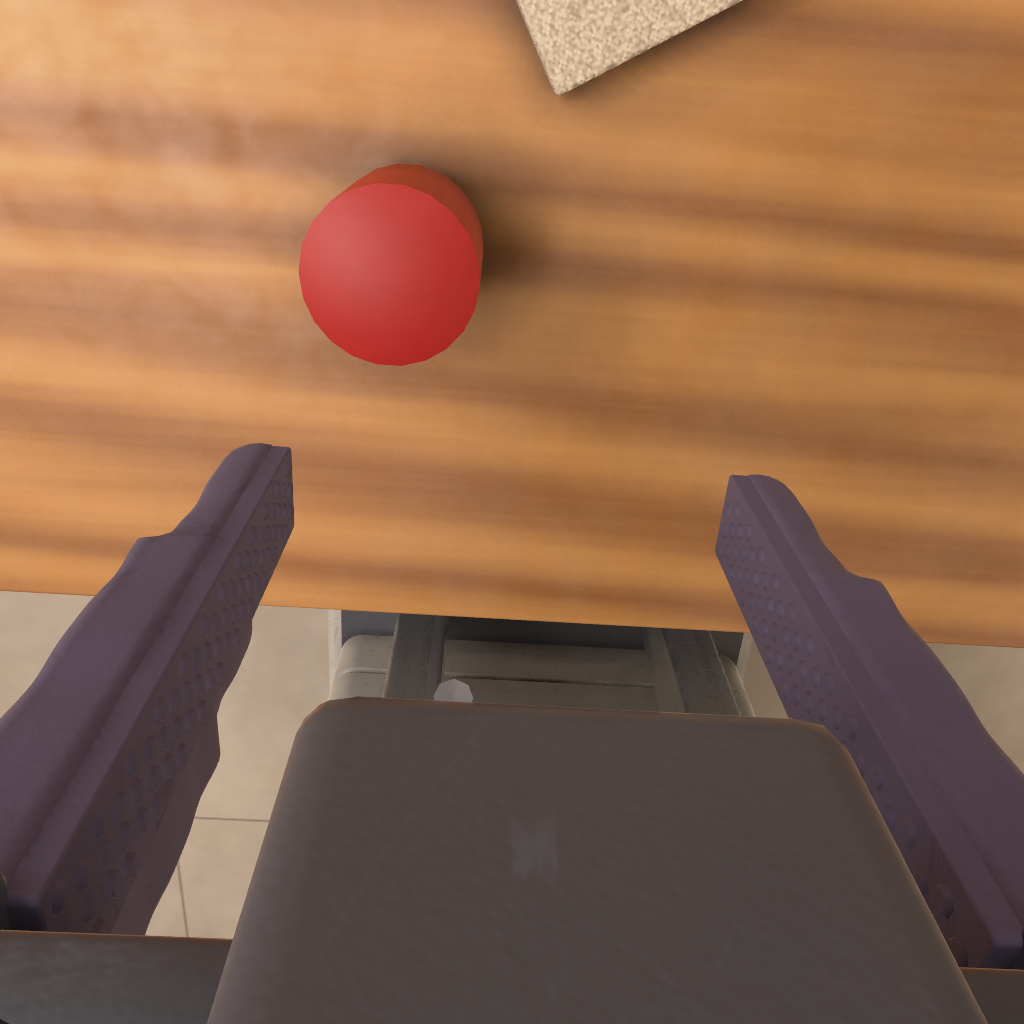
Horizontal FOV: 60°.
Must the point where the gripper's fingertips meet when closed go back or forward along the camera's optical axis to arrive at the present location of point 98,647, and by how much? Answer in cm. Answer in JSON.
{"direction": "back", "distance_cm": 6.5}

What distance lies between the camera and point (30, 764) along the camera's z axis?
86mm

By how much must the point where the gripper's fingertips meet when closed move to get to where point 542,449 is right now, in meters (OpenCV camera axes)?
(0.016, -0.030, 0.294)

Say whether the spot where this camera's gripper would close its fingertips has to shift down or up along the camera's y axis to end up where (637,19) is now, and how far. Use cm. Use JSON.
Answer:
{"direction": "up", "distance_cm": 19.7}

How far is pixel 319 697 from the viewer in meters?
1.466

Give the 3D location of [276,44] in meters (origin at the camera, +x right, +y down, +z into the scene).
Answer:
(-0.100, -0.199, 0.378)

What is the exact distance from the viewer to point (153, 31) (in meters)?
0.375

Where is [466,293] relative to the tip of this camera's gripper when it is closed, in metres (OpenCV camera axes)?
(-0.017, -0.083, 0.177)

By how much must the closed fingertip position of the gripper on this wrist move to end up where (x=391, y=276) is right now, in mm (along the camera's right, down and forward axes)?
(-45, -87, 170)

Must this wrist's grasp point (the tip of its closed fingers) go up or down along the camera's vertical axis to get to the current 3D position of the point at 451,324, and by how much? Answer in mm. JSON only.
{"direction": "up", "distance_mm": 72}

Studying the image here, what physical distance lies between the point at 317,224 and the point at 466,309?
6.4 centimetres

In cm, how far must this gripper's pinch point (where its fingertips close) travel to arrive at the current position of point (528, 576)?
33.1

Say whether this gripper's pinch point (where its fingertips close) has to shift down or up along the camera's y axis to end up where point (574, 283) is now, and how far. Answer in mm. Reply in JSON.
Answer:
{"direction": "up", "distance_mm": 107}

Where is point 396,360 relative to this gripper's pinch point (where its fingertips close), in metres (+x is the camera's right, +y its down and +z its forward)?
(-0.046, -0.059, 0.189)

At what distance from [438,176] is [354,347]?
0.297 feet

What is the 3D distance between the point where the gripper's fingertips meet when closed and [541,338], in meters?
0.281

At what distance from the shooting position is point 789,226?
41.4 centimetres

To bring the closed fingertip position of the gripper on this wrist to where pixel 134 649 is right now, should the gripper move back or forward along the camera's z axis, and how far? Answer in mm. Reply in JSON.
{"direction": "back", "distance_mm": 65}

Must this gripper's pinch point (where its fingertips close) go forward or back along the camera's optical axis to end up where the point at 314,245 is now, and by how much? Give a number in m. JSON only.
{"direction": "forward", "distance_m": 0.168}

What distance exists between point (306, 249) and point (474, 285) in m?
0.065
